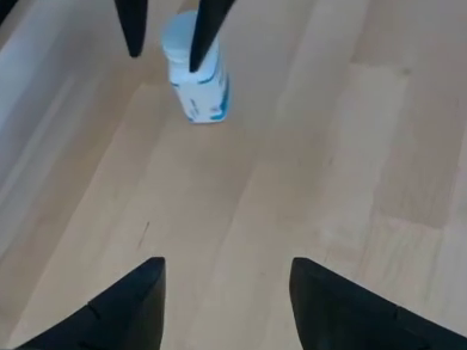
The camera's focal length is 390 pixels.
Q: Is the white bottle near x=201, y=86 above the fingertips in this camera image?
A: Yes.
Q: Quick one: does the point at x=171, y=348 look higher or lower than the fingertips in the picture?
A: Lower.
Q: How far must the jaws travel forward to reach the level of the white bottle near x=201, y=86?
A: About 0.239 m.
